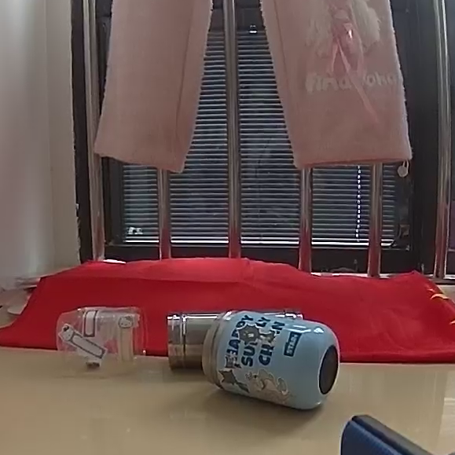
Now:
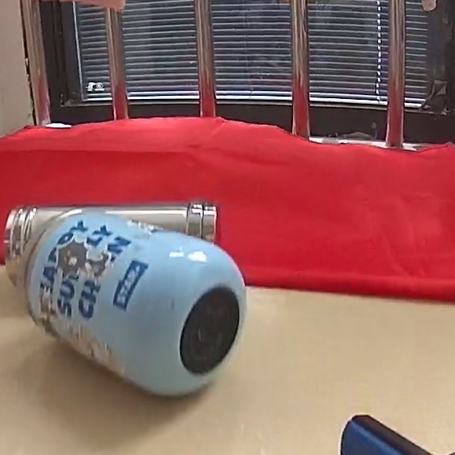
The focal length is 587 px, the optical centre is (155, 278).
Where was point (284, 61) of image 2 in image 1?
[293, 211]
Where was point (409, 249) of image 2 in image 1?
[404, 338]
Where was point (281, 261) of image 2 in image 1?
hidden
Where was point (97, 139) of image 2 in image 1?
[167, 271]
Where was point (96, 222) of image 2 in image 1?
[255, 316]
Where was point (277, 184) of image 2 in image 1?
[310, 303]
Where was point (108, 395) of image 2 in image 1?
[267, 414]
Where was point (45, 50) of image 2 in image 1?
[104, 199]
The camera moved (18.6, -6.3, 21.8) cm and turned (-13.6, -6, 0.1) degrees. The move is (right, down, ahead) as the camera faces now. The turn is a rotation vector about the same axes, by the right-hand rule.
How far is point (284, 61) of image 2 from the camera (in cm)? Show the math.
Same point in image 1: (293, 211)
Lens distortion: too large to triangulate
Estimated depth ≈ 77.7 cm
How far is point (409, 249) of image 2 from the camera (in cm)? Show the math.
Same point in image 1: (404, 338)
Lens distortion: too large to triangulate
Estimated depth ≈ 44.6 cm
